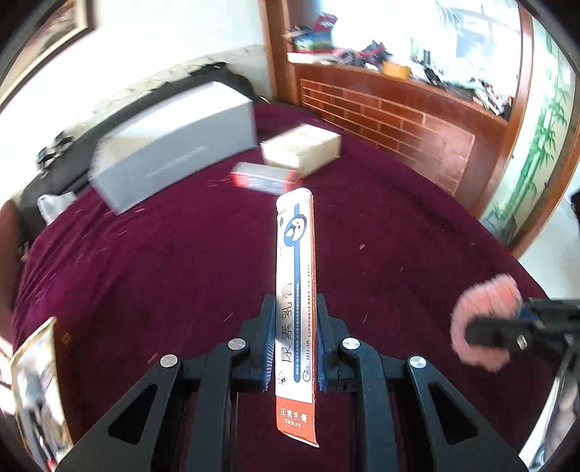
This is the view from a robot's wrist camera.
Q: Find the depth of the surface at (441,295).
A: 0.182 m
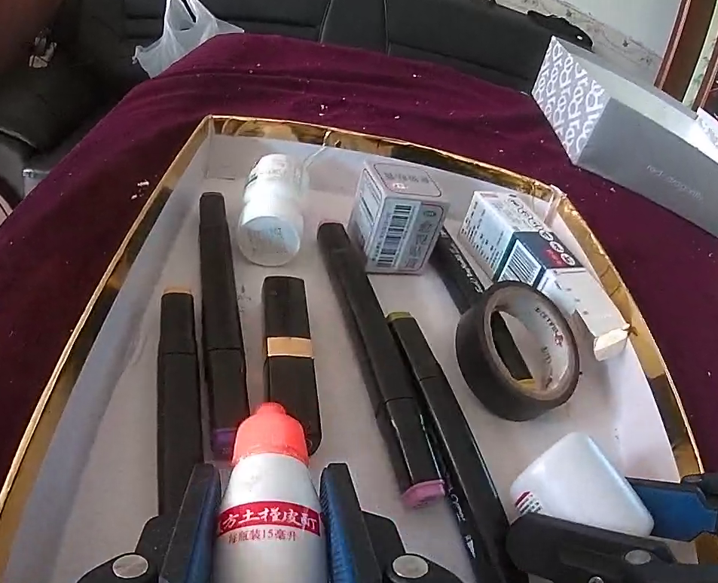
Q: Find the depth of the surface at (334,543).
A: 0.082 m
